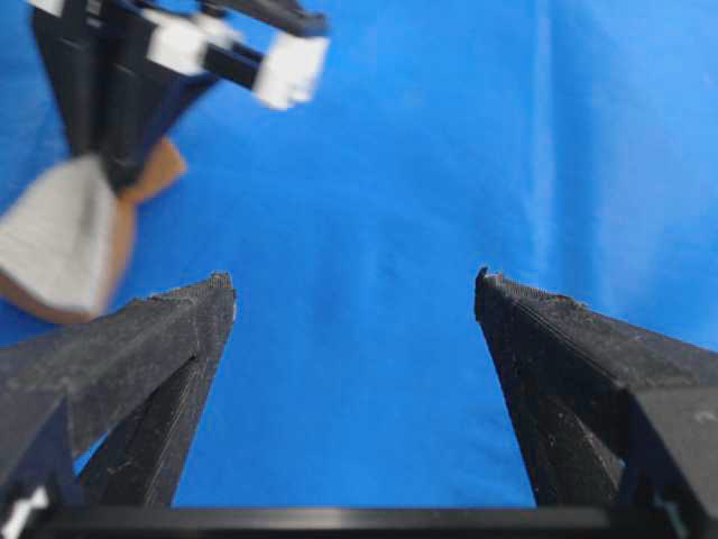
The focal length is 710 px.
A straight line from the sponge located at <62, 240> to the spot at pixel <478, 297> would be 19.6 cm long.
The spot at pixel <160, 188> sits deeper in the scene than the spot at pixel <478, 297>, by 18.4 cm.
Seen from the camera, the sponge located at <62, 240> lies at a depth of 29.2 cm.
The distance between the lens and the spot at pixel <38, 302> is 29.4 cm.
